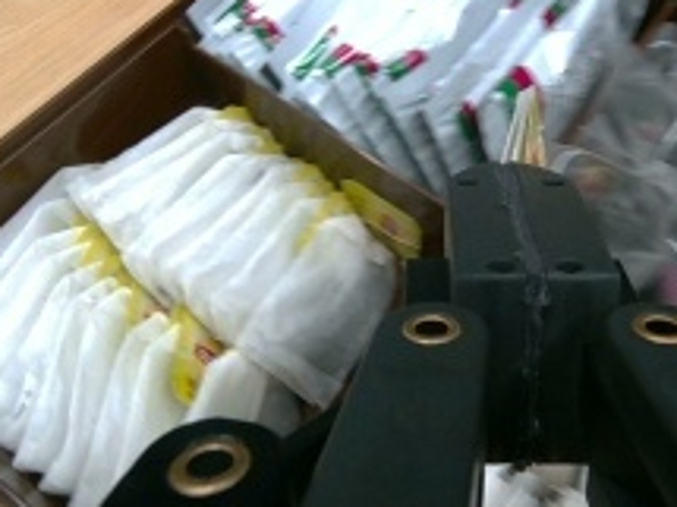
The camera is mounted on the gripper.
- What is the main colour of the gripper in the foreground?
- Black.
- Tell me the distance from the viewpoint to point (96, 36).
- 313 millimeters
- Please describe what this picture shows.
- The picture shows a gripper in front of a brown compartment filled with rows of white packets bearing yellow tags, with silvery packets marked in red and green behind it.
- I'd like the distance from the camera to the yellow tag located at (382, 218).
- 227 millimeters
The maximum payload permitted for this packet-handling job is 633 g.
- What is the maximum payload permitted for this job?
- The maximum permitted payload is 633 g.
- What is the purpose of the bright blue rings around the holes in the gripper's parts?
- The rings around those holes are gold-coloured rather than bright blue, and their purpose is not evident from the photo.
